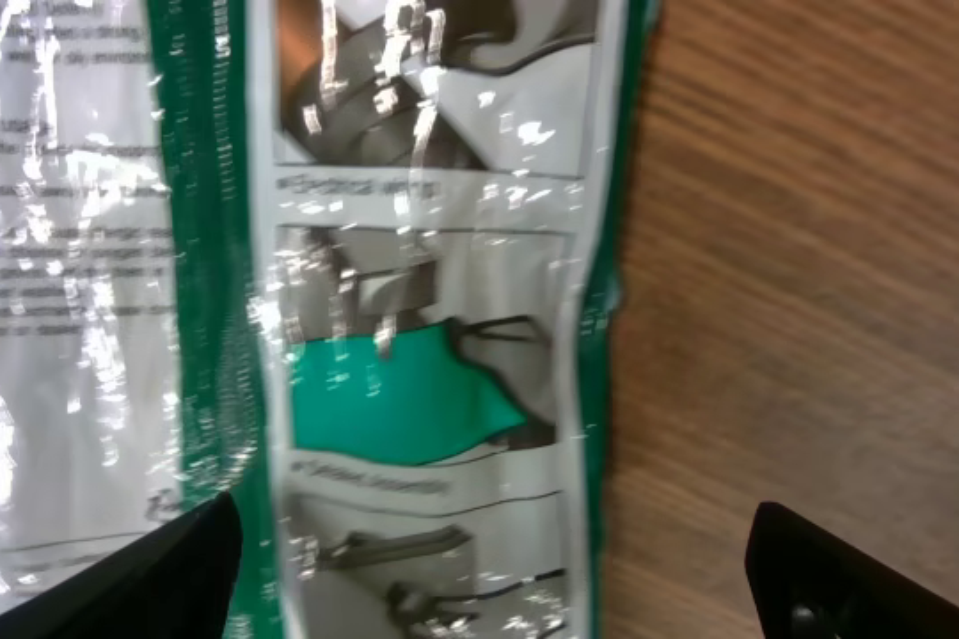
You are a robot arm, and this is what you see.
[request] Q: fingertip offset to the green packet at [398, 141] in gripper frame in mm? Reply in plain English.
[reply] Move 17 mm to the left, 57 mm up and 34 mm forward.
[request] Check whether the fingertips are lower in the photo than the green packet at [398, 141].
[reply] Yes.
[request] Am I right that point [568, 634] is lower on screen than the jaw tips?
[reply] Yes.
